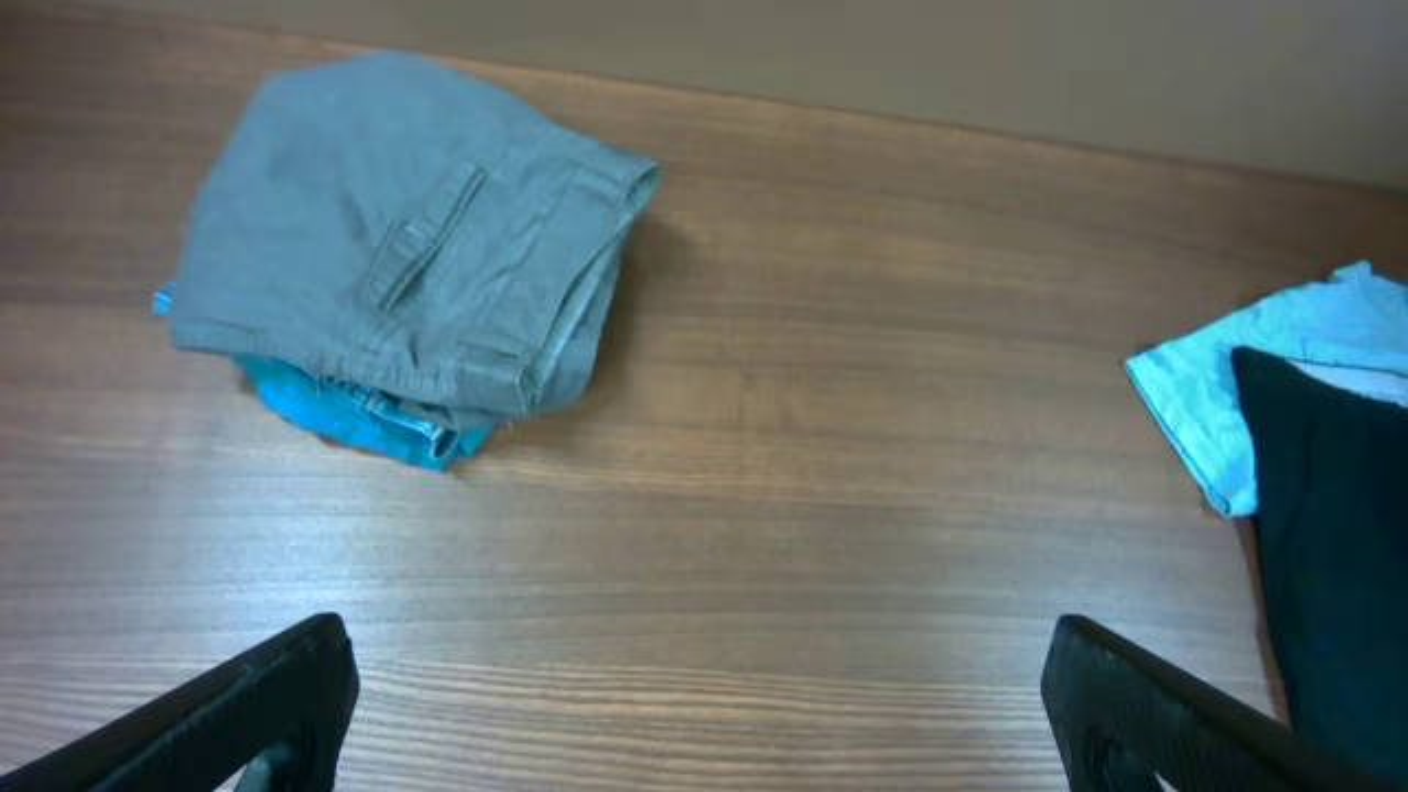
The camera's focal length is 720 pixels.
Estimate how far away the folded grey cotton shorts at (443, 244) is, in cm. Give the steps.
True size ≈ 26.0 cm
Edge pixels: (209, 175), (610, 294)
Apparent size = √((610 - 209)² + (294 - 175)²) = 418 px
Distance = focal length × true size / apparent size = 720 × 26.0 / 418 = 44.8 cm
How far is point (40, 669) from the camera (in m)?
0.409
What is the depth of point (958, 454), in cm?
56.4
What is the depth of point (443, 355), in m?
0.433
